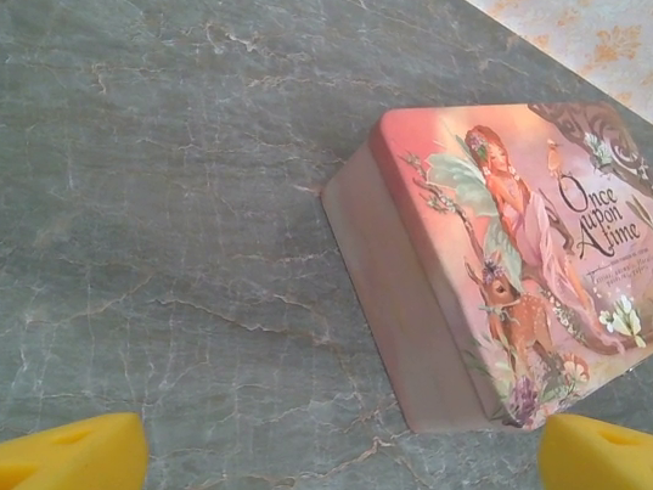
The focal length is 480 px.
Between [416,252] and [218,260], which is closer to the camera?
[416,252]

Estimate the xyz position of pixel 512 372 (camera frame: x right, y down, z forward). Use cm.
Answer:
(8.9, 6.1, 22.5)

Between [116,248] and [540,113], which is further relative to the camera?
[540,113]

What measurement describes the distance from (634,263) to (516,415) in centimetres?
16.0

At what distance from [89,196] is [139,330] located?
7.8cm

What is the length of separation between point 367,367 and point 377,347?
0.01 meters

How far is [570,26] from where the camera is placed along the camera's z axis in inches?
21.41

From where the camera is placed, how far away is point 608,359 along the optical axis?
0.853 ft

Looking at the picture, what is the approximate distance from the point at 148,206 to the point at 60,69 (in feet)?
0.32

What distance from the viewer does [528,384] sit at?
0.23 meters

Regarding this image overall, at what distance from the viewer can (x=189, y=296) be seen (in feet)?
0.85

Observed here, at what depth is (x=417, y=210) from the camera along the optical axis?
24.3 cm

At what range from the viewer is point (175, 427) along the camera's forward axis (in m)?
0.23

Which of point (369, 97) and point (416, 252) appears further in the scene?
point (369, 97)

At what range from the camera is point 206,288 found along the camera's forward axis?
0.873 ft

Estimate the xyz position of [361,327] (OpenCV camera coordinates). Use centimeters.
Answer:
(2.2, 5.2, 30.0)

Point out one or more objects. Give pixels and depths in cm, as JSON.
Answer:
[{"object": "box", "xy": [524, 254], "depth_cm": 26.3}]

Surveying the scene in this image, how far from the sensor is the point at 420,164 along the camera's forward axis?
25.5cm
